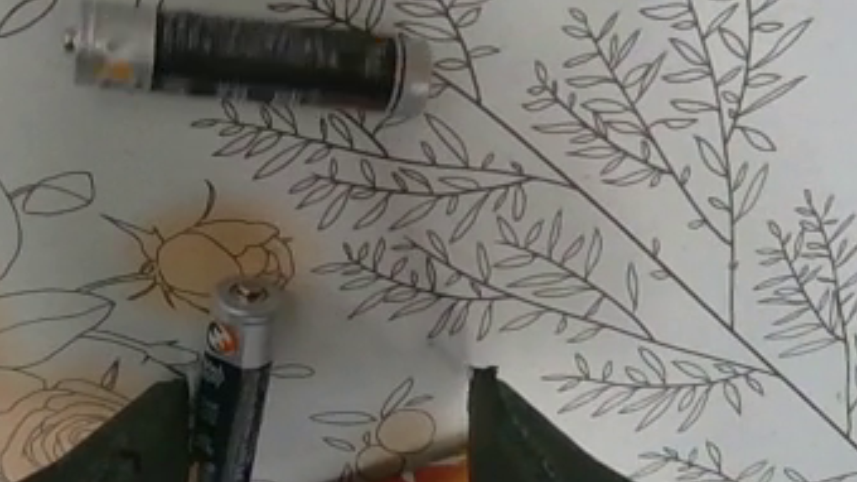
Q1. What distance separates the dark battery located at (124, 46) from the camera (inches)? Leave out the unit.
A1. 4.7

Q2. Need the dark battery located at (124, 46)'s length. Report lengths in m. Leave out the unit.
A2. 0.045

